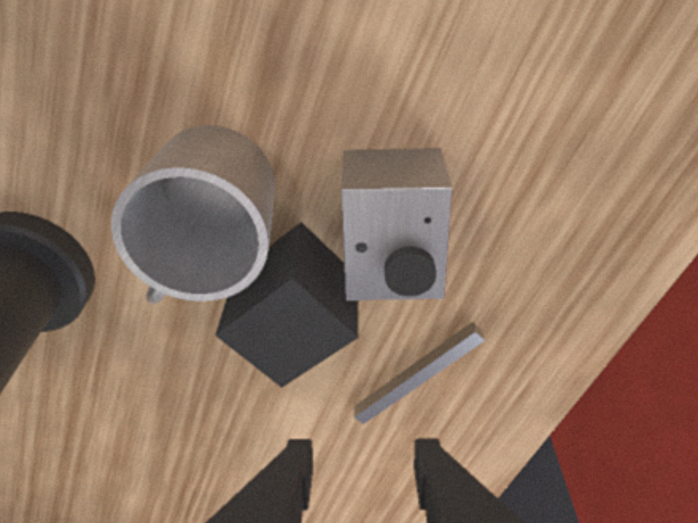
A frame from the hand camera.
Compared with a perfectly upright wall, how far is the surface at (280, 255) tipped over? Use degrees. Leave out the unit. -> 0
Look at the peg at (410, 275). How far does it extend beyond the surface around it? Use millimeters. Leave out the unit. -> 8
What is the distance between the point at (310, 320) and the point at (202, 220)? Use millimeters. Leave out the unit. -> 102
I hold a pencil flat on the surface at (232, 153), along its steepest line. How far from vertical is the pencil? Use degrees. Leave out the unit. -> 4
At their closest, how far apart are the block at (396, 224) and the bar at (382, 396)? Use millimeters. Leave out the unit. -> 70
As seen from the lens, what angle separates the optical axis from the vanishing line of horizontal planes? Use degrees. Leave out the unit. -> 57
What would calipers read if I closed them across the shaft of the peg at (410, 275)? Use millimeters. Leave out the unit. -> 30
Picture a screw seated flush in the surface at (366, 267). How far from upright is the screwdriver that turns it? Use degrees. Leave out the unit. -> 0
